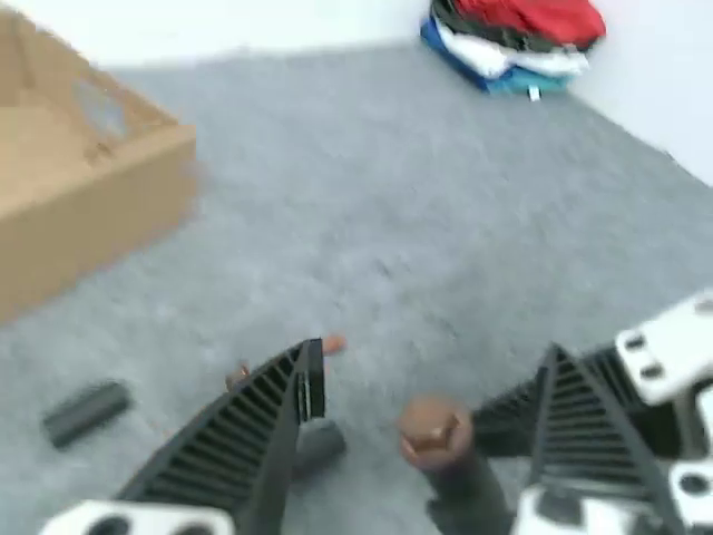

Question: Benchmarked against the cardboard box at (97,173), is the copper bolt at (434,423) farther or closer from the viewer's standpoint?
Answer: Closer.

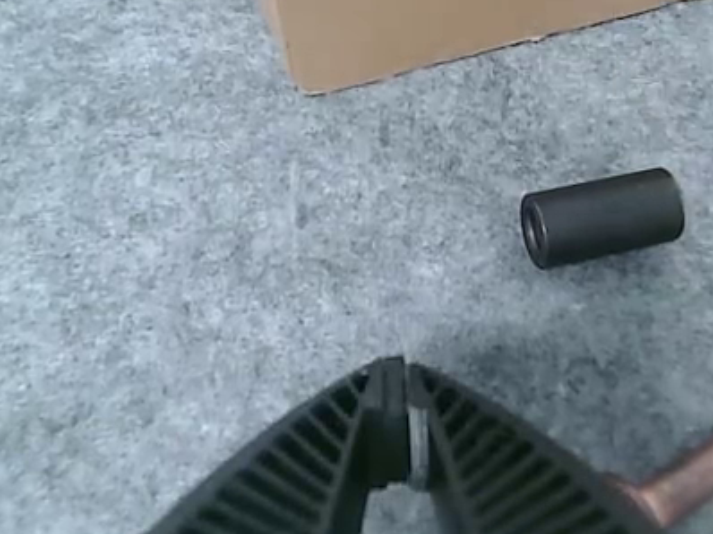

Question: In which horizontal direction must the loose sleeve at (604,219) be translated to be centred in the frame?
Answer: Left.

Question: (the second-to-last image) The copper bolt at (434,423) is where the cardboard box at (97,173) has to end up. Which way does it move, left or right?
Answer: Right.

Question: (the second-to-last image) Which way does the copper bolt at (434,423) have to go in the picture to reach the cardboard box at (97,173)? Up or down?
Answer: Up.

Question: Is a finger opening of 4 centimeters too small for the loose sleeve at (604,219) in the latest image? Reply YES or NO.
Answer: NO.

